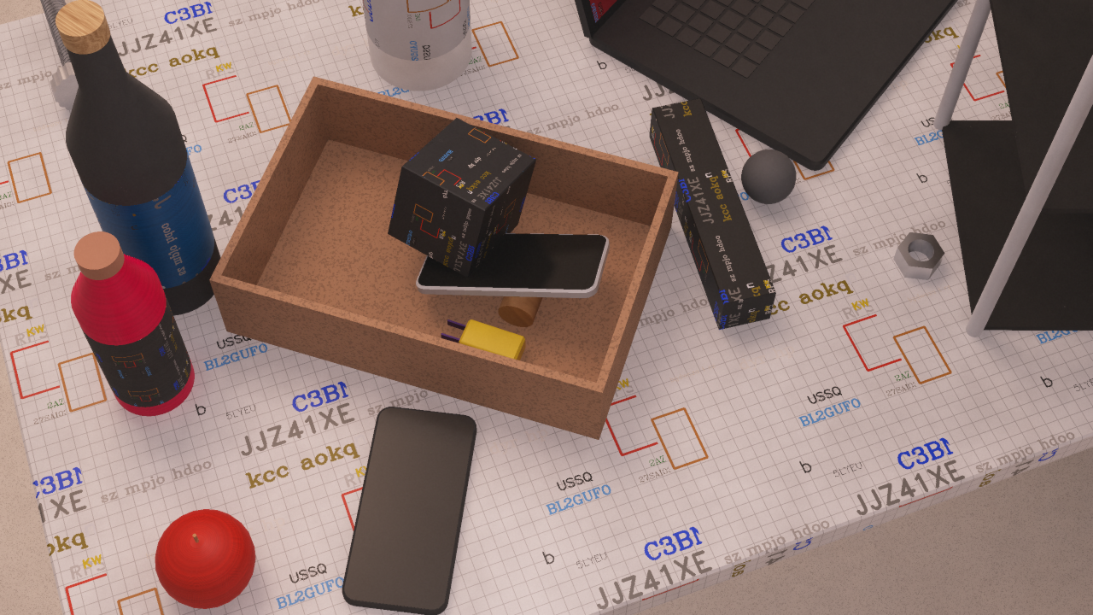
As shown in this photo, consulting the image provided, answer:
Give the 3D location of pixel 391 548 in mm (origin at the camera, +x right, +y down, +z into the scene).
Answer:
(-110, 171, 1117)

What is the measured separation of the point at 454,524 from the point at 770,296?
29.4 centimetres

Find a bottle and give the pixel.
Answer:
[130,327]

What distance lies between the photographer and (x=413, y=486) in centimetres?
114.2

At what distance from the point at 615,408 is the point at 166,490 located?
33.5cm

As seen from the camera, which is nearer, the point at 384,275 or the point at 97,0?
the point at 384,275

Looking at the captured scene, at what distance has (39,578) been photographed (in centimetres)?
201.7

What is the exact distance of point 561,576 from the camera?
1116mm

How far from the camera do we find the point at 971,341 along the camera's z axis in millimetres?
1216

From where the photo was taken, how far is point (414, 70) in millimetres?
1316

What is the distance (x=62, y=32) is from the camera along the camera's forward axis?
97.9 cm

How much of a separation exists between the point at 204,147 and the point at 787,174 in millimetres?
478

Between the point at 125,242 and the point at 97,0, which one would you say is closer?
the point at 125,242

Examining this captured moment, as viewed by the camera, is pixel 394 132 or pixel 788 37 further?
pixel 788 37

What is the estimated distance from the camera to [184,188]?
1119 mm

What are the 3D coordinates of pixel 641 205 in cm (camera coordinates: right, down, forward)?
(7.5, -8.1, 124.6)

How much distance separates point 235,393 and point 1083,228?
68.0 centimetres

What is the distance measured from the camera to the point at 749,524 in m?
1.137
